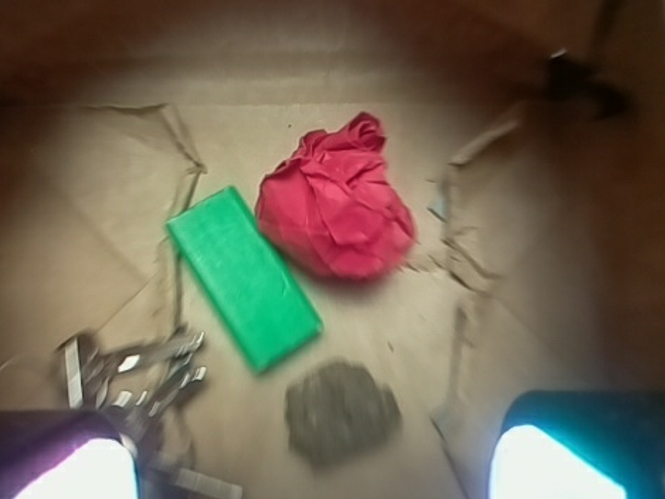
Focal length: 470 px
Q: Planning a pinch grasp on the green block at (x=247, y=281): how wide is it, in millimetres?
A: Around 28 millimetres.
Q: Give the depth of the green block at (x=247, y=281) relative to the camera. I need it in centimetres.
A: Around 16.2 centimetres.
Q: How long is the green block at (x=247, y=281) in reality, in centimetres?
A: Around 6.1 centimetres.
